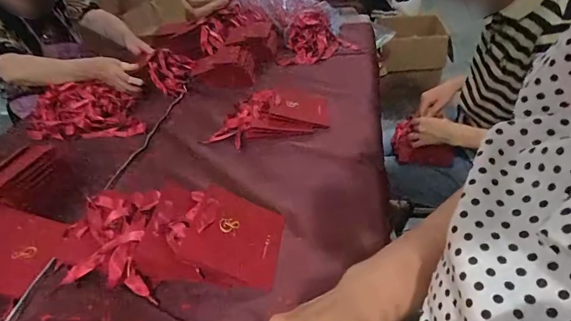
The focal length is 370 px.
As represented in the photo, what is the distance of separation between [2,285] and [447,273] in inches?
24.76

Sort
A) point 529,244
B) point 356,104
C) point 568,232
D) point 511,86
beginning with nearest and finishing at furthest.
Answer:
point 568,232
point 529,244
point 511,86
point 356,104

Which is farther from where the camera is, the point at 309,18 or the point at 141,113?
the point at 309,18

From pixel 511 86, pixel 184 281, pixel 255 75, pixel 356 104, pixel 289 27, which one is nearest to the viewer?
pixel 184 281

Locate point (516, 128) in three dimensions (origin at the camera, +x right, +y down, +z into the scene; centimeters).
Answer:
(13.0, -1.8, 20.7)

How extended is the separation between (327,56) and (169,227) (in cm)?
88.5

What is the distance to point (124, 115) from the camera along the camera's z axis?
948mm

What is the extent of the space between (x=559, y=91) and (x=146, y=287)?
51.5 centimetres

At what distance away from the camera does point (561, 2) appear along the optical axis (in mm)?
719

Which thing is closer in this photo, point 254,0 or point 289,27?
point 289,27

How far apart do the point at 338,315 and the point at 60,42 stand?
146.7 centimetres

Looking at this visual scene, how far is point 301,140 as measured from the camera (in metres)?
0.805

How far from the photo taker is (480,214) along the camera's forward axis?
0.187 metres

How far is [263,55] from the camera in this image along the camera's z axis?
1.155 metres

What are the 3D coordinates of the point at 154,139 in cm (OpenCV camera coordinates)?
(-30.7, -4.9, 86.3)

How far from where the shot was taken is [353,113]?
3.073ft

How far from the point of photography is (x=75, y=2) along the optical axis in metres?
1.213

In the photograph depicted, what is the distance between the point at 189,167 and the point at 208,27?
626 mm

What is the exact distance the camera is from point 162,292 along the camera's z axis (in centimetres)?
52.0

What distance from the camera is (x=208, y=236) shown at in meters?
0.529

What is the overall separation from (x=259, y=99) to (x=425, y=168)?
1.648ft

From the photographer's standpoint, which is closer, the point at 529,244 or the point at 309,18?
the point at 529,244

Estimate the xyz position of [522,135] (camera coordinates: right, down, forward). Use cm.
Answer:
(13.2, -1.4, 20.5)
